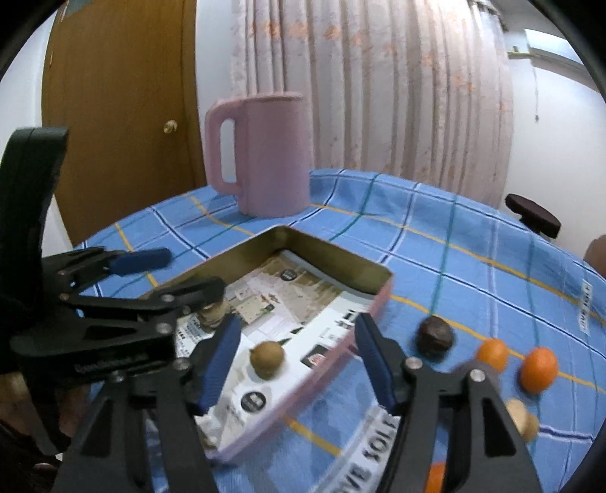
Question: The point at (180, 110) — depth (millimeters)?
Answer: 764 mm.

Question: Find the real distance, not the image one, between the point at (360, 327) and the point at (146, 215). [millimeters]
Answer: 421 mm.

Question: whats closer to the camera the point at (360, 327) or the point at (389, 186)
Answer: The point at (360, 327).

Question: Depth reading at the point at (383, 259) (millimeters)?
Answer: 281 mm.

